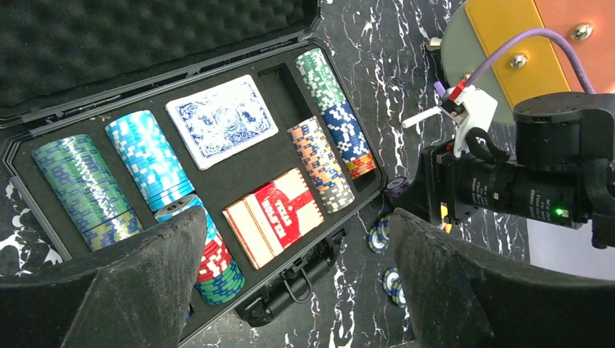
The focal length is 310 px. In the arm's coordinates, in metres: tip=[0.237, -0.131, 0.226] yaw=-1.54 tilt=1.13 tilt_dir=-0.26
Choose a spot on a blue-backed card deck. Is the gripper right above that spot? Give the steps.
Blue-backed card deck: at (220, 116)
Going straight down, the gripper lands at: (209, 221)
Gap right in the image ≈ 0.005 m
Gap up in the image ≈ 0.099 m
Image right, in the arm's axes = (cos(yaw), sin(yaw)) = (cos(-1.54), sin(-1.54)) = (0.031, -1.000)
Image up, in the arm's axes = (-sin(yaw), cos(yaw)) = (1.000, 0.031)
Move = gap right * image right + gap up * image up = 0.005 * (0.031, -1.000) + 0.099 * (1.000, 0.031) = (0.099, -0.002) m
Target = tip + move = (0.237, -0.131) + (0.099, -0.002) = (0.336, -0.133) m
Length of the move = sqrt(0.099^2 + (-0.002)^2) = 0.099 m
Lined up (within 0.02 m)? 0.099 >= 0.02, so no
